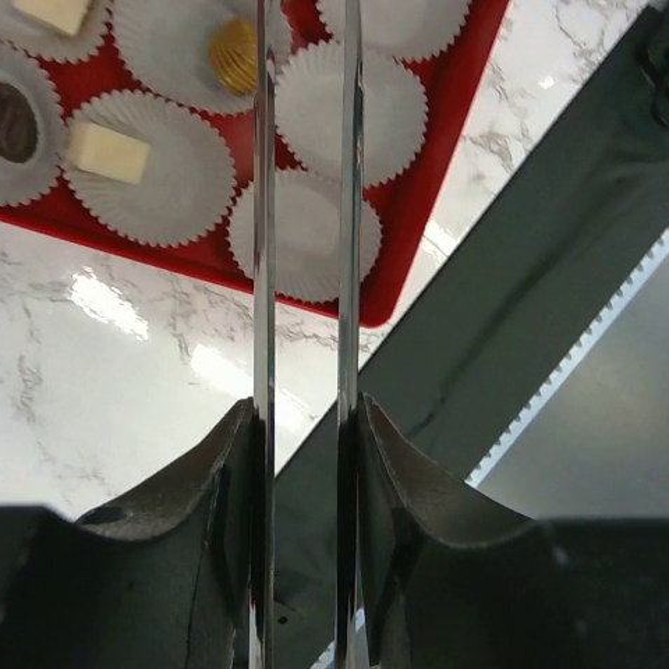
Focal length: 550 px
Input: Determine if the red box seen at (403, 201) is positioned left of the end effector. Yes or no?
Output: No.
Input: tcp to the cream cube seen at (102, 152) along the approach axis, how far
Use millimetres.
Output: Roughly 144 mm.
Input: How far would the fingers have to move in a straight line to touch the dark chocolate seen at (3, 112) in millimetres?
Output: Roughly 210 mm.
